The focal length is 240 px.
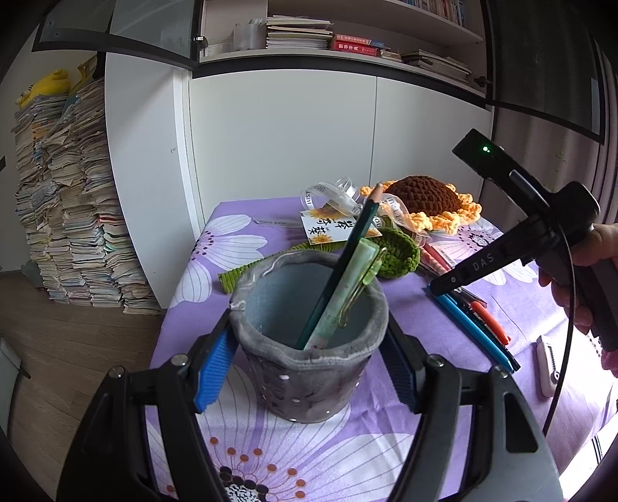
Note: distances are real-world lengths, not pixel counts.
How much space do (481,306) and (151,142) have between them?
745mm

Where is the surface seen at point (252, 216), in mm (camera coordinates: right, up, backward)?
(-104, 65, -412)

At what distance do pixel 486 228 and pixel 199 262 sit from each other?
53.3cm

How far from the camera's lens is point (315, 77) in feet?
1.68

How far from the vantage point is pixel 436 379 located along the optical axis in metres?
0.06

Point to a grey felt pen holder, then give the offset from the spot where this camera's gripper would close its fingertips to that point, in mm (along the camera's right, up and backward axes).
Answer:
(308, 382), offset (-1, -18, 45)

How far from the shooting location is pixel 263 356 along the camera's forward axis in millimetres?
80

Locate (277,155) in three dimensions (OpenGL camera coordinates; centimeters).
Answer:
(-9.3, 27.2, -62.0)

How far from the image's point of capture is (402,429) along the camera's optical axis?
0.413 feet

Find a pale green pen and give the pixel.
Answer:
(348, 286)

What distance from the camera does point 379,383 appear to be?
161 mm

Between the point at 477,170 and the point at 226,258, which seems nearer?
the point at 477,170

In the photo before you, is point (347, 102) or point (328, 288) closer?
point (328, 288)

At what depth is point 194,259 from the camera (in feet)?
0.96

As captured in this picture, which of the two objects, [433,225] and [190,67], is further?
[190,67]

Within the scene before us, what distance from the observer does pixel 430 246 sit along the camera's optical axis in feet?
1.04

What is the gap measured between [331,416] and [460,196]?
0.41 m

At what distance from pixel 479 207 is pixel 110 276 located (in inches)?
47.84

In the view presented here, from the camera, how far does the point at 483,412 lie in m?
0.05

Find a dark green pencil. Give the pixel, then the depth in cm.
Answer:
[348,255], 10.9 cm
